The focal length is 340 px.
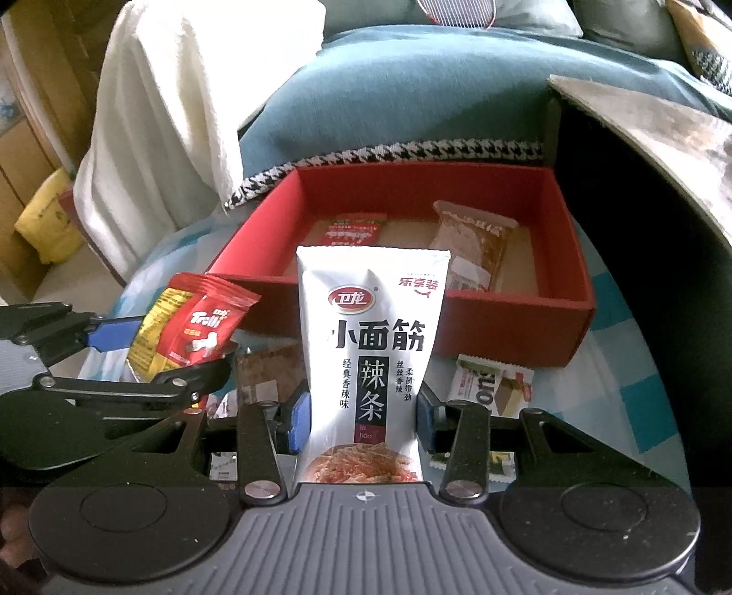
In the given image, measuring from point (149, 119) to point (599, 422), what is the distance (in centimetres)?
54.0

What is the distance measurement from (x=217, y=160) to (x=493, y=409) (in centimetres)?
35.4

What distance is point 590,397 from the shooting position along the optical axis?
0.200 metres

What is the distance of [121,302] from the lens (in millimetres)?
372

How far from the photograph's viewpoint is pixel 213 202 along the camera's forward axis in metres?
0.430

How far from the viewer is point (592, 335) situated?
0.231 meters

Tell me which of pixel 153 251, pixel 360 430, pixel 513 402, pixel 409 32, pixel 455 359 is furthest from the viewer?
pixel 409 32

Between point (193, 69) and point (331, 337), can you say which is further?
point (193, 69)

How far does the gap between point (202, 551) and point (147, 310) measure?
0.394 meters

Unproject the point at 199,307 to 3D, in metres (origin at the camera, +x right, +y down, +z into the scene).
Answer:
(-0.090, 0.000, 0.174)

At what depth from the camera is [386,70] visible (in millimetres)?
308

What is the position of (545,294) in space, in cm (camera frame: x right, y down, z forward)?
(15.0, -1.0, 25.1)

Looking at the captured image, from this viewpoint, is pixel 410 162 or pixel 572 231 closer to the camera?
pixel 572 231

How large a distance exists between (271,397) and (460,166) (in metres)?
0.272

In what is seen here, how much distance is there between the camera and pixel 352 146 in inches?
13.26

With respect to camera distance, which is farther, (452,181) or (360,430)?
(452,181)

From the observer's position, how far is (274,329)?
284 millimetres

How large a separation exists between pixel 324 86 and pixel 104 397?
35.7 cm

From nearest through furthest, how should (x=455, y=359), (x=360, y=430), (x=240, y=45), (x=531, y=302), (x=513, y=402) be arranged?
(x=360, y=430) < (x=531, y=302) < (x=513, y=402) < (x=455, y=359) < (x=240, y=45)

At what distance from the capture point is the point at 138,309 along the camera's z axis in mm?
354

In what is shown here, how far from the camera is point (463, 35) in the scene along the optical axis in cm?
50.2

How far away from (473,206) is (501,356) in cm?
17.2

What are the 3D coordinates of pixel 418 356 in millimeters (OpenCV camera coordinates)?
(21, 18, 125)
